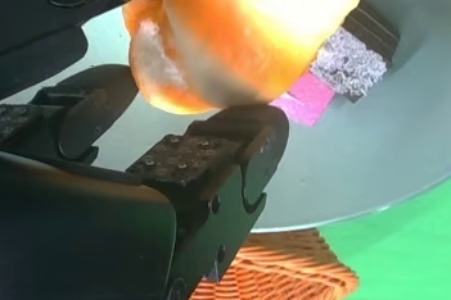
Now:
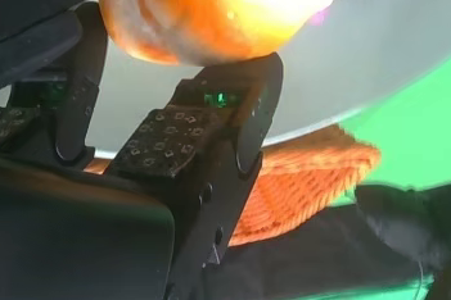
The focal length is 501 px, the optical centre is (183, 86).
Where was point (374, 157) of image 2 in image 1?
[351, 281]
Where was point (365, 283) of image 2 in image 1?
out of view
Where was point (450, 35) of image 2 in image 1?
[425, 170]
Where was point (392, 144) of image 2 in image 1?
[391, 280]
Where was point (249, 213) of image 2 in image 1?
out of view
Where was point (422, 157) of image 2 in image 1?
out of view
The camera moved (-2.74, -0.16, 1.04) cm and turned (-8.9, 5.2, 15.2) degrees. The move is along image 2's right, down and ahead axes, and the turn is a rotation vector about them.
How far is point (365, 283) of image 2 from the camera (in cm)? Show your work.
Match in image 1: out of view, so can't triangulate
Depth ~ 95.7 cm
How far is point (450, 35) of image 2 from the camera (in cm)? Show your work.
Match in image 1: (425, 170)
Lens distortion: small
With the camera's turn undone = (425, 170) rotated by (8.9, -5.2, -15.2) degrees = (373, 33)
Parallax in x = 373 - 450 = -77 px
Pixels from centre = 373 - 183 = 190 px
Depth = (focal length * move right - pixels from centre * move ahead) / parallax = (501 * (-2.74) - 190 * 1.04) / (-77) = (-1372.74 - 197.6) / (-77) = -1570.34 / (-77) = 20.4 cm
